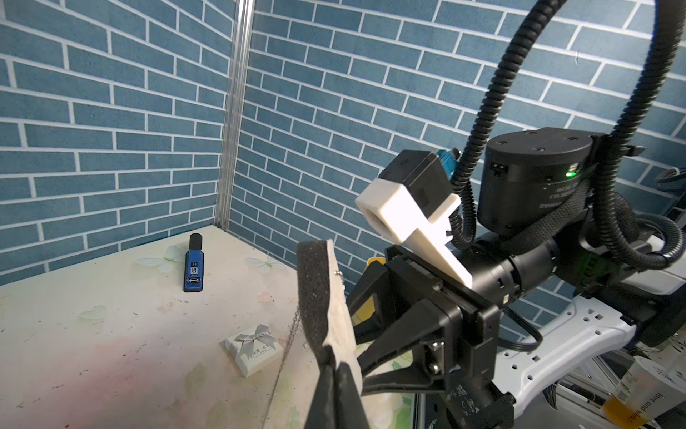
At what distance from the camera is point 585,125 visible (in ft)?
1.50

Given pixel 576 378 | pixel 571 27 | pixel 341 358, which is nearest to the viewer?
pixel 341 358

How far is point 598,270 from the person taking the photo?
0.635 ft

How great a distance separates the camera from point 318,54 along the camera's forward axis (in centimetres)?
60.7

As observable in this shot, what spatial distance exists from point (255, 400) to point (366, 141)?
0.56 m

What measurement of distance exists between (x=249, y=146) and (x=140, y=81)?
28.6 centimetres

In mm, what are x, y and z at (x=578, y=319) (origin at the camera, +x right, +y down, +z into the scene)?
(339, 116, 334)

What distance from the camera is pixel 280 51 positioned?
640 millimetres

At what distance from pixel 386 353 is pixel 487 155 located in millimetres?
148

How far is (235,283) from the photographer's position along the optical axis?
573 millimetres

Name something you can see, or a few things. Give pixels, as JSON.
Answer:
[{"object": "foam insert", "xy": [314, 290]}]

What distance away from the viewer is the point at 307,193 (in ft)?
2.33

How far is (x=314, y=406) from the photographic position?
7.1 centimetres

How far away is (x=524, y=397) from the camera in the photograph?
1.012 feet

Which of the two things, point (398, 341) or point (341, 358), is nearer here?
point (341, 358)

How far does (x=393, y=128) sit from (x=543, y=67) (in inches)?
11.51

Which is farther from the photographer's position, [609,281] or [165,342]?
[165,342]

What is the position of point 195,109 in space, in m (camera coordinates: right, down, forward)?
(-0.366, -0.296, 0.630)
